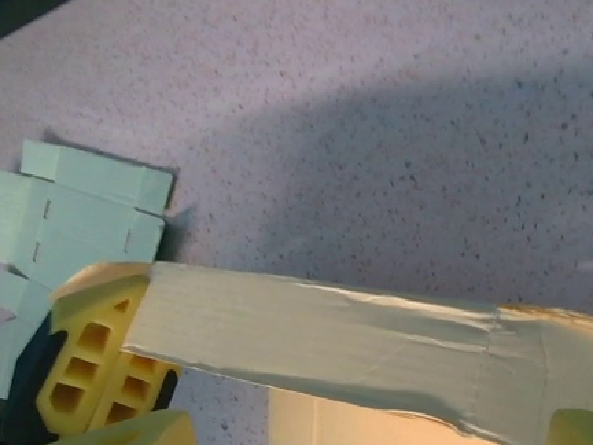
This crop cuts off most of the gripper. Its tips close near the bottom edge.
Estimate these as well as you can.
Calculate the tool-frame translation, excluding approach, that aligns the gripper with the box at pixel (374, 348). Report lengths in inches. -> Right by 0.1 in; down by 1.2 in
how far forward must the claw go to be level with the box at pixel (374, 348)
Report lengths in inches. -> About 2.4 in
